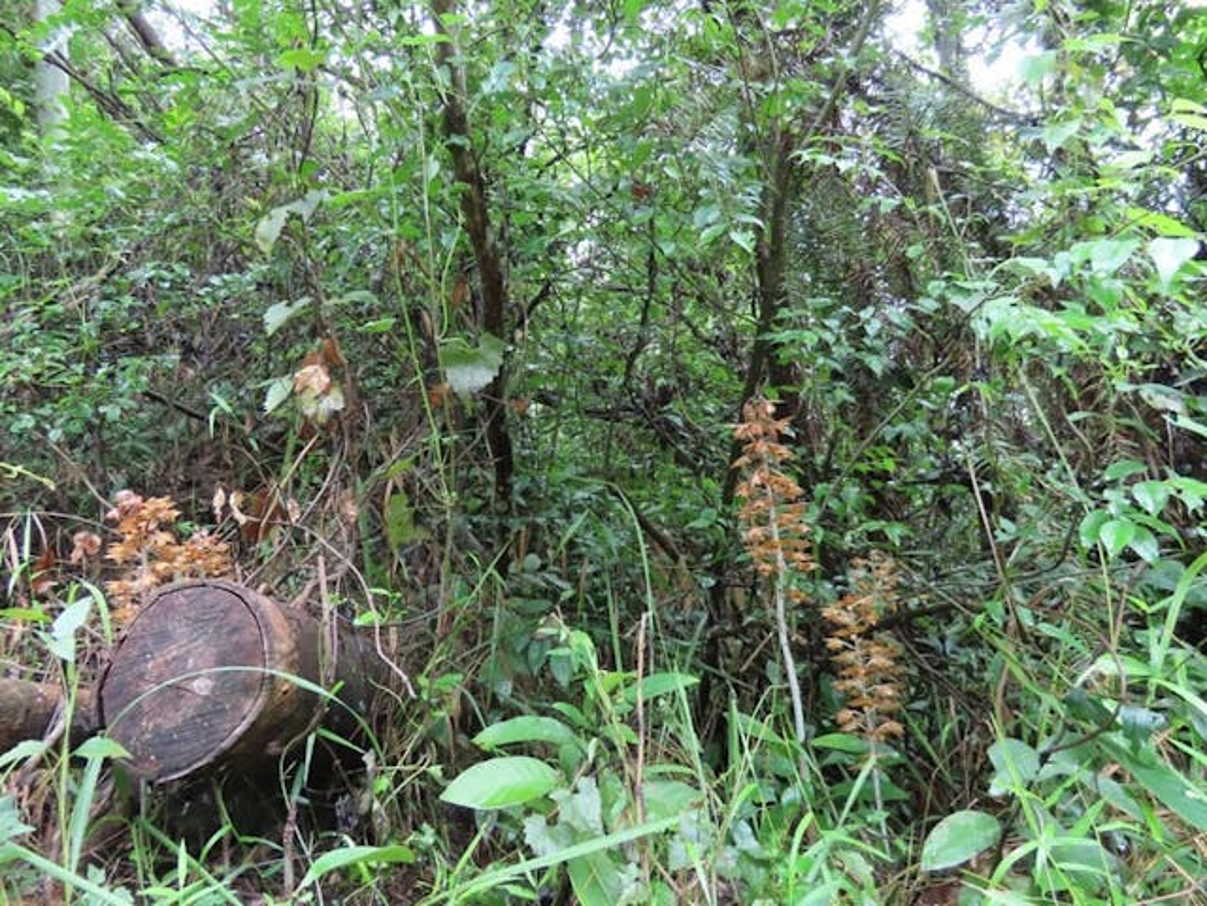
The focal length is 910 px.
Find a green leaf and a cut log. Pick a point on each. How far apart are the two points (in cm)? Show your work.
Green leaf: pixel (500, 784), depth ~ 108.5 cm
Cut log: pixel (225, 678), depth ~ 110.8 cm
Gap across the image ~ 35.8 cm
Depth gap = 110.8 - 108.5 = 2.3 cm
Total distance = sqrt(gap across the image**2 + depth gap**2) = sqrt(35.8**2 + 2.3**2) = 35.9 cm
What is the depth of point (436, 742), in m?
1.344
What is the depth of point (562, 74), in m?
1.574
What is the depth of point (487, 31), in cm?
152.4
